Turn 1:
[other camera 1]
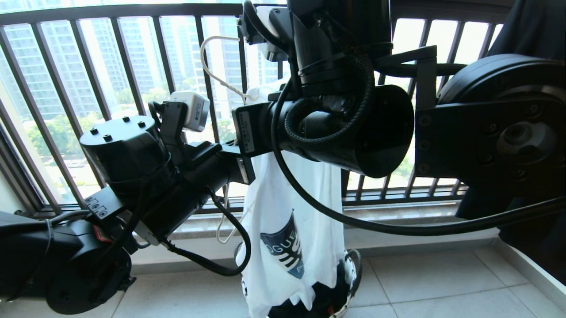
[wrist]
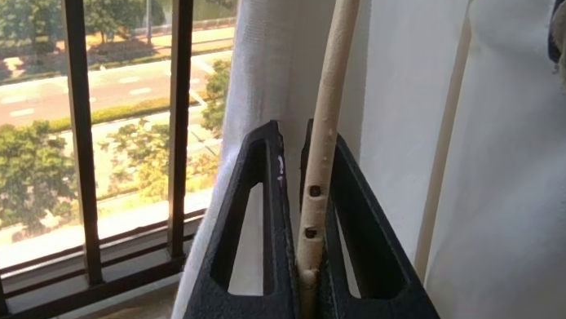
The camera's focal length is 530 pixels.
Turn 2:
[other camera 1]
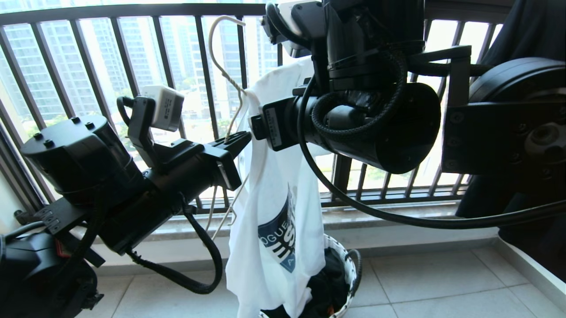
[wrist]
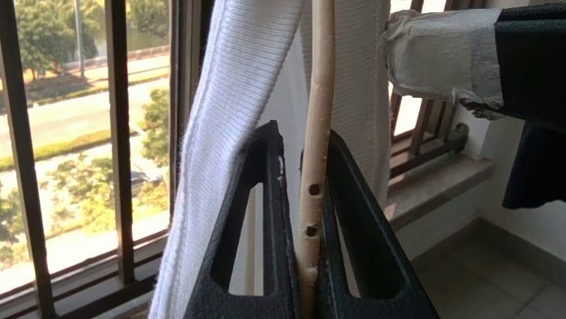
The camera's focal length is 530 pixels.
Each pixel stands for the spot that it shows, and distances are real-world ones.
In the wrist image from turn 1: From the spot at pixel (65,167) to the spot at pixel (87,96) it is 0.11 m.
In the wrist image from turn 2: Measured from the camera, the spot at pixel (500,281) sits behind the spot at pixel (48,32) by 0.85 m.
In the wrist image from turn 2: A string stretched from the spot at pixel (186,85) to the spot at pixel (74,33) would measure 0.19 m.
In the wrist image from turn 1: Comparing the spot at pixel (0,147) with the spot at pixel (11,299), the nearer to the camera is the spot at pixel (0,147).
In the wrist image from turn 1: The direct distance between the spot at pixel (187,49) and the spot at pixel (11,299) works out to 0.41 m.
